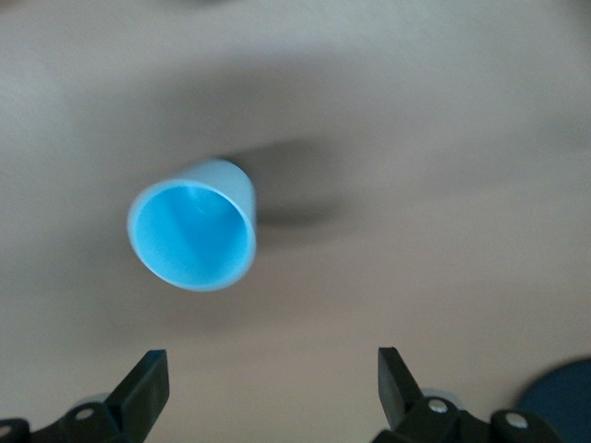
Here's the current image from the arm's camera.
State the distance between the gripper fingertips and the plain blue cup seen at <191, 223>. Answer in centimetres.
Something like 15.6 centimeters.
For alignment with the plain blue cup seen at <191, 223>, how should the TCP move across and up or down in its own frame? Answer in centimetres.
You'd move 7.3 centimeters left and 4.4 centimeters up.
